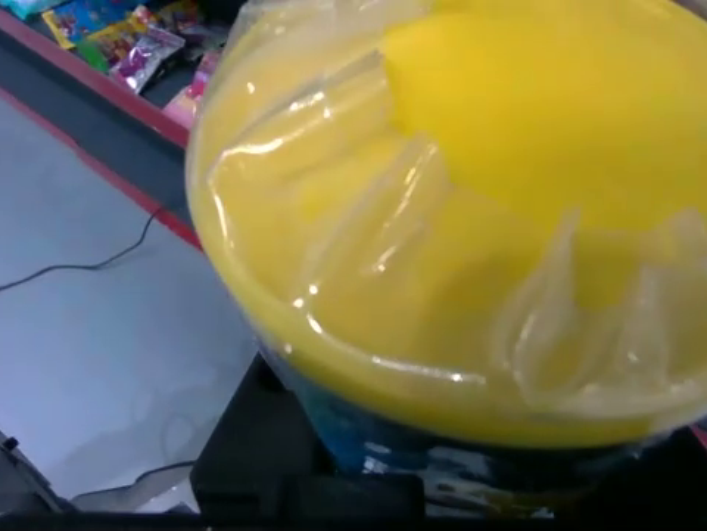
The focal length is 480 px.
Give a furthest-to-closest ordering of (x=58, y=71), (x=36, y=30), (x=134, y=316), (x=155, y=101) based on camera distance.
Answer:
(x=58, y=71), (x=134, y=316), (x=36, y=30), (x=155, y=101)

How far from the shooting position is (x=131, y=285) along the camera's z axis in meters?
1.367

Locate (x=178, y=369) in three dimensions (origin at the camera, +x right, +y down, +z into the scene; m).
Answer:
(-0.428, 0.258, 1.234)

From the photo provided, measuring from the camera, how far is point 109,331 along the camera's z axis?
1.314 m

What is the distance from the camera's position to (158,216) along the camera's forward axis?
135.2 centimetres

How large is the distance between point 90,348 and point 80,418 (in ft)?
0.572

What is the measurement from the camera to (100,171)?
57.80 inches

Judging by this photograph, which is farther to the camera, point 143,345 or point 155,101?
point 143,345

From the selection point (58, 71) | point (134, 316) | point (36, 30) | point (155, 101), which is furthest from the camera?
point (58, 71)

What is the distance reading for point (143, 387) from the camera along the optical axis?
4.029ft

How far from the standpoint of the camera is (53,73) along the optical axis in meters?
1.663

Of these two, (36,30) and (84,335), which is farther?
(84,335)

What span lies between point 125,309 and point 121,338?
82 millimetres

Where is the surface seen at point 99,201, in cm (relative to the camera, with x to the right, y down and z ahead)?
(-75.9, -19.2, 152.0)

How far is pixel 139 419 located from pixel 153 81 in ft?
2.509

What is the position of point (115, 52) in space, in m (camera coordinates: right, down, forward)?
(-0.477, -0.429, 1.017)

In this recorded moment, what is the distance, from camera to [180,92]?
3.093 feet

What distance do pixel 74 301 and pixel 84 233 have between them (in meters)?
0.216

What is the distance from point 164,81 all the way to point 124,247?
2.021 feet

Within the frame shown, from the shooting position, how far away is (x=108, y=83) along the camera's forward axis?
99.9 cm

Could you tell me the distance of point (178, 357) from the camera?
1.248m

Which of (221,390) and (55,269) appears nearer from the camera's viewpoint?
(221,390)

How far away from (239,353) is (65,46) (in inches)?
30.14
